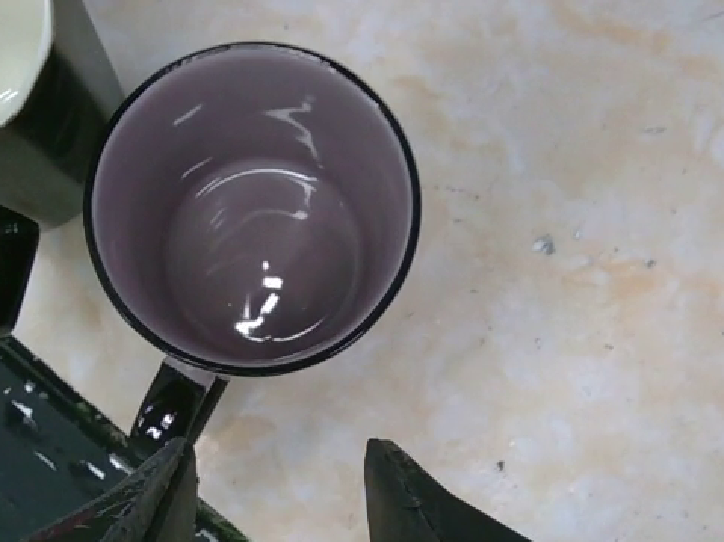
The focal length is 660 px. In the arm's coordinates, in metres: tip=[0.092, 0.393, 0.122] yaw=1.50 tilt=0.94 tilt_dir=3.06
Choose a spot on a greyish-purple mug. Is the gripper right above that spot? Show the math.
Greyish-purple mug: pixel (254, 204)
Where the gripper would land: (286, 432)
Gap right in the picture ~ -0.012 m
Gap up in the picture ~ 0.087 m
Picture right, in the arm's axes = (cos(yaw), sin(yaw)) = (cos(1.50), sin(1.50)) = (0.071, 0.997)
Picture up, in the arm's axes = (-sin(yaw), cos(yaw)) = (-0.997, 0.071)
Move = gap right * picture right + gap up * picture up = -0.012 * (0.071, 0.997) + 0.087 * (-0.997, 0.071) = (-0.088, -0.006) m
Goal = tip + move = (0.092, 0.393) + (-0.088, -0.006) = (0.004, 0.387) m
Length of the move = sqrt((-0.088)**2 + (-0.006)**2) = 0.088 m
Lined up (within 0.02 m)? 0.088 >= 0.02, so no
